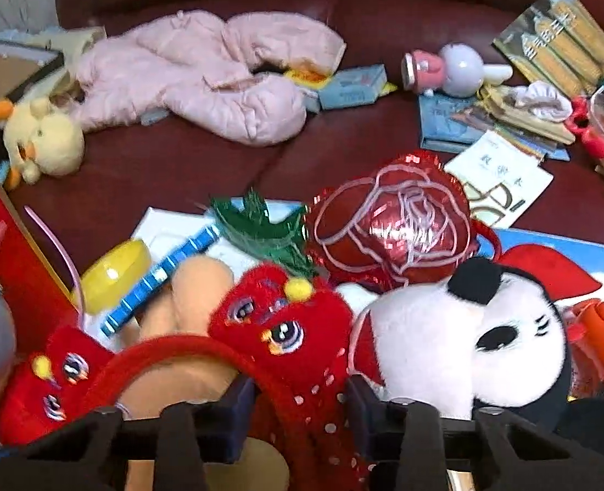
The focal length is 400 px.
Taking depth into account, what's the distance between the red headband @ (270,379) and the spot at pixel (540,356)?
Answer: about 11.1 cm
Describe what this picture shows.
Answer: A black gripper is in front of a cluttered pile of plush toys, including red ones with big eyes and a black-and-white one, with a shiny red balloon, books and a pink padded garment behind them.
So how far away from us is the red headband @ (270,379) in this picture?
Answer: about 15.9 cm
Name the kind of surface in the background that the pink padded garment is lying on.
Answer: A dark red sofa or cushioned seat
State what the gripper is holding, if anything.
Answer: The gripper doesn't appear to be holding anything; its jaws are open in front of the plush toys.
